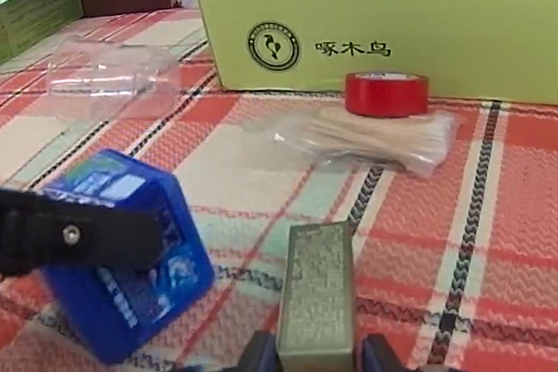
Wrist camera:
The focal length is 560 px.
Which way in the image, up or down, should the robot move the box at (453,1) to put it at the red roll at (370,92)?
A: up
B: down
B
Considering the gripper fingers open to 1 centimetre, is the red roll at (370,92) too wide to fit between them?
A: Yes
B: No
A
